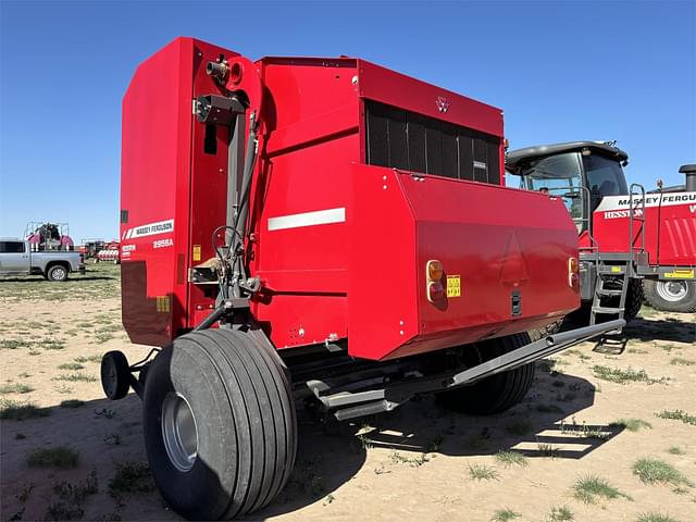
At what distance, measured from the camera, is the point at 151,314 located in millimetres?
4281

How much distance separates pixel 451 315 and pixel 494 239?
592 mm

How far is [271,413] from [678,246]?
8172 millimetres

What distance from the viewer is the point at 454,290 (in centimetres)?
296

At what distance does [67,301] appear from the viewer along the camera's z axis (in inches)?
645

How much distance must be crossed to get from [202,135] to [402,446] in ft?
9.38

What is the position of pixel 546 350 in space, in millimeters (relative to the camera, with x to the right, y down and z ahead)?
(1227, 555, 3418)

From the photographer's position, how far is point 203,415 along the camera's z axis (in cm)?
308

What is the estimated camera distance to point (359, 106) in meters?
3.25

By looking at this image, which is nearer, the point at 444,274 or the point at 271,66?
the point at 444,274

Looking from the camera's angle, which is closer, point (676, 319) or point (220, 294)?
point (220, 294)

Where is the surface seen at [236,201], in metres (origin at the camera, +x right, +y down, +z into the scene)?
(-0.78, -0.41, 3.87)

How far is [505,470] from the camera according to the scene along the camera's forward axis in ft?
13.0

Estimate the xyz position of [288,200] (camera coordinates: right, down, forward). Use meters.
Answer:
(-0.39, -0.40, 3.65)

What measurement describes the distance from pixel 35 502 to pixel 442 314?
2796 mm

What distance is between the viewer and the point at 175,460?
348cm

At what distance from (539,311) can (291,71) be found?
7.40 ft

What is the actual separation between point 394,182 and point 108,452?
10.5ft

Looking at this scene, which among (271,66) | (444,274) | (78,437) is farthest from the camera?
(78,437)

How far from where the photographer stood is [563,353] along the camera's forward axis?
8.23 metres

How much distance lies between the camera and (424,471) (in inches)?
155

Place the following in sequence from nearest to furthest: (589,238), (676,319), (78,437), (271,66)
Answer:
(271,66) → (78,437) → (589,238) → (676,319)

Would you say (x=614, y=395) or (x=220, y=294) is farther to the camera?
(x=614, y=395)
